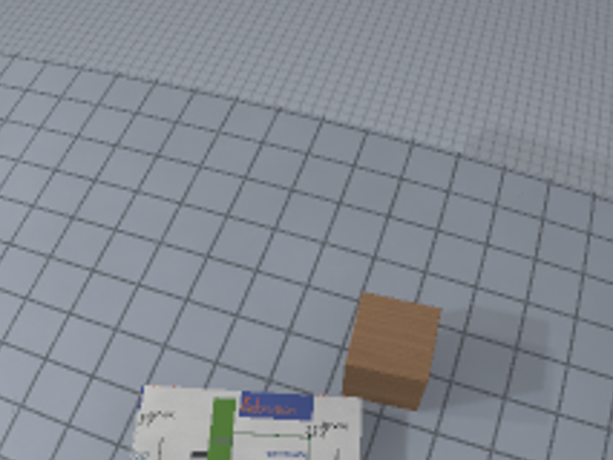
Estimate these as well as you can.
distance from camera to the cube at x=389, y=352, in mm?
408 millimetres
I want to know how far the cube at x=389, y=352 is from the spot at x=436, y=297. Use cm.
8.5 centimetres
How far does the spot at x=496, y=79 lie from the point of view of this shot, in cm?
147.7 centimetres
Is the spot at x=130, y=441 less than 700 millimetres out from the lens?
yes
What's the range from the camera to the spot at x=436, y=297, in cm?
48.1 centimetres
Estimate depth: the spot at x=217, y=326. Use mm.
469 millimetres
